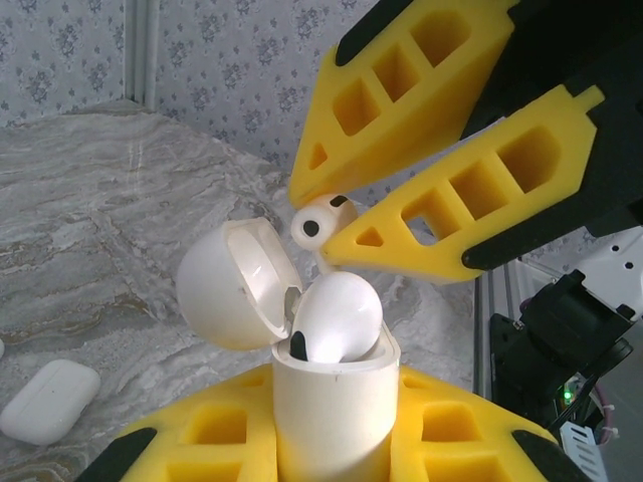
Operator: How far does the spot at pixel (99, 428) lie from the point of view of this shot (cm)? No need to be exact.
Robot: ~29 centimetres
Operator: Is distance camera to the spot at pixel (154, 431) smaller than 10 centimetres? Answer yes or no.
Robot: Yes
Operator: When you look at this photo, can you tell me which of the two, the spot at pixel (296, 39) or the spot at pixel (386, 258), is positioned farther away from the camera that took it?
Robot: The spot at pixel (296, 39)
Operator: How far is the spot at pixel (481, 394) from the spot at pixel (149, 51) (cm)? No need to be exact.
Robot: ~80 centimetres
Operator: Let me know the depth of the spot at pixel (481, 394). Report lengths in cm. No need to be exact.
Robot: ~43 centimetres
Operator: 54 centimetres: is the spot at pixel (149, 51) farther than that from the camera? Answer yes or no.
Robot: Yes
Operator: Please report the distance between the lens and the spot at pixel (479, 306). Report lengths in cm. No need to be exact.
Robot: ~56 centimetres
